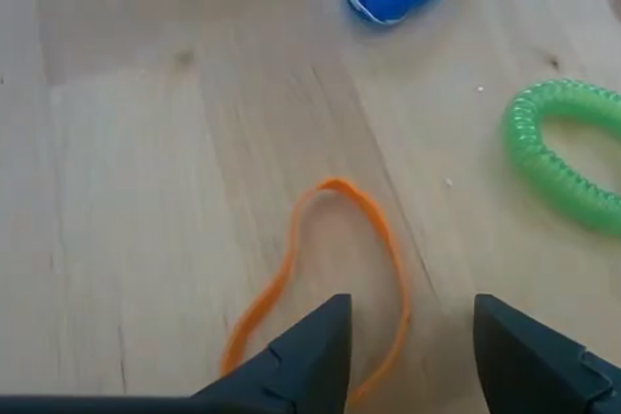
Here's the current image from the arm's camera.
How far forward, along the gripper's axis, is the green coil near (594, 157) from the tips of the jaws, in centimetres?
~2.2 centimetres.
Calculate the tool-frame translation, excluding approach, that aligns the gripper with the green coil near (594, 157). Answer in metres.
Right by 0.052 metres / up by 0.037 metres.
